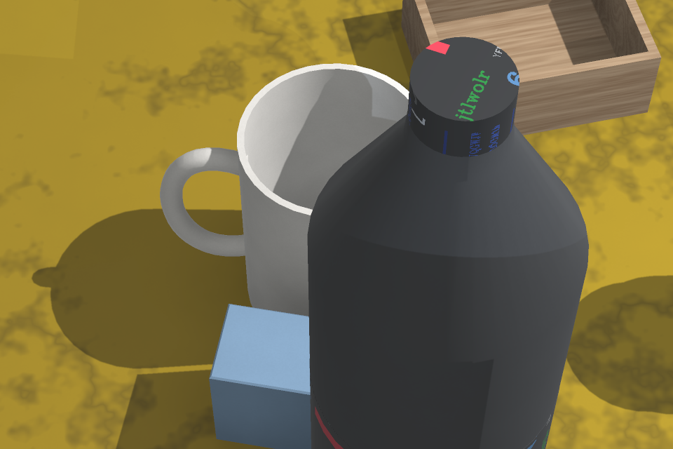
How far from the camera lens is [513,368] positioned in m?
0.50

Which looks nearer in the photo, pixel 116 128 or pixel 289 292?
pixel 289 292

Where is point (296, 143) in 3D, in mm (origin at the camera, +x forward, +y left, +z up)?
(752, 18, 37)

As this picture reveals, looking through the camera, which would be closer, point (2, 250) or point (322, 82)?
point (322, 82)

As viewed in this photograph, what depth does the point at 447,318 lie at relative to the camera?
19.09 inches

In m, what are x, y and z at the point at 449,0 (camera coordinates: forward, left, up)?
(0.861, -0.059, 0.117)

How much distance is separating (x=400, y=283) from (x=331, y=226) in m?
0.03

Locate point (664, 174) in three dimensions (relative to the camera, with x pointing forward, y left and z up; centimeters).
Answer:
(82.2, -16.3, 2.5)

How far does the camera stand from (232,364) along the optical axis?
69.4 cm

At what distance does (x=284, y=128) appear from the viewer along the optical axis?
29.05 inches

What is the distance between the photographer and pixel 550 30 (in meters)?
0.87

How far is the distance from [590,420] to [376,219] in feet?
0.96

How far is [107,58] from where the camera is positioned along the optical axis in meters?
0.86

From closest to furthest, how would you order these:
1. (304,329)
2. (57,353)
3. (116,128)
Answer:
(304,329) < (57,353) < (116,128)

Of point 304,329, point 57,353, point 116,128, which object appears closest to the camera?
point 304,329

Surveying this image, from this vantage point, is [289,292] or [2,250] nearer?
[289,292]

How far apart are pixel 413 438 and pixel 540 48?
376 millimetres

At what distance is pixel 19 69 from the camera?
0.86 m

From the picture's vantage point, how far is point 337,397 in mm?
544

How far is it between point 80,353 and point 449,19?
0.27 meters

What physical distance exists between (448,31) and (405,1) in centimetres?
3.2

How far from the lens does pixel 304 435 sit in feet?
2.35
